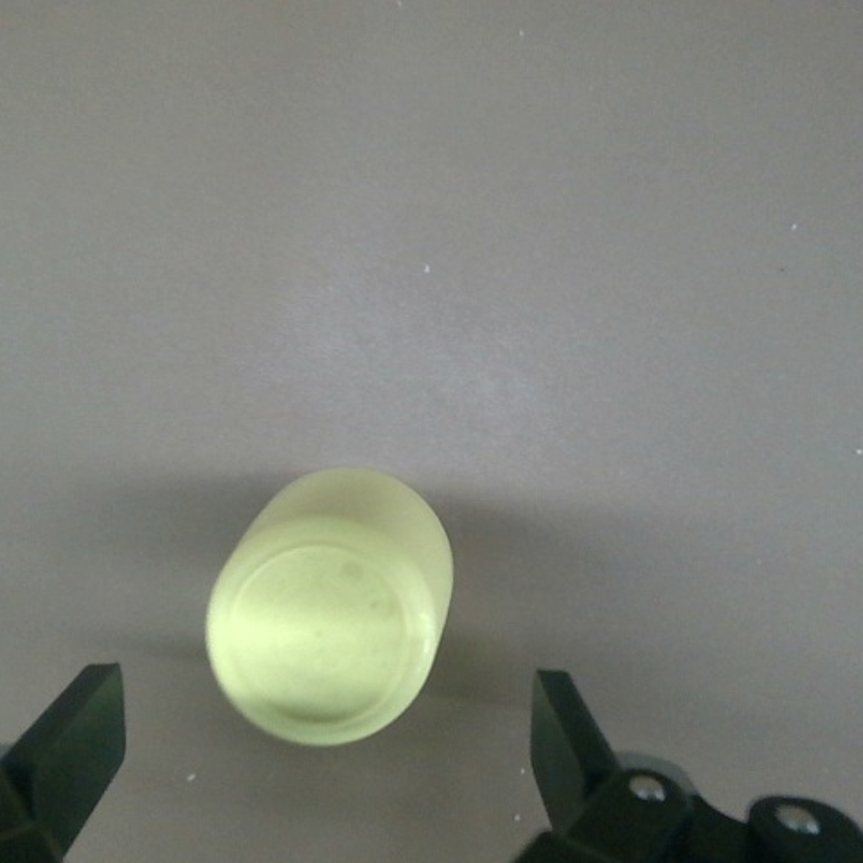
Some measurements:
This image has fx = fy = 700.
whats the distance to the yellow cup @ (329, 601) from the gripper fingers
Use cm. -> Around 2.0 centimetres.
